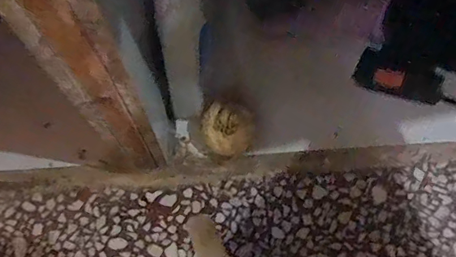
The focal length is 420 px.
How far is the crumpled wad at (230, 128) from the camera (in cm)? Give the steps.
Endpoints: (226, 102), (226, 156)
Actual size ≈ 5.3 cm
Apparent size = 156 - 102 = 54 px
Distance = focal length · actual size / apparent size = 420 · 5.3 / 54 = 41.2 cm
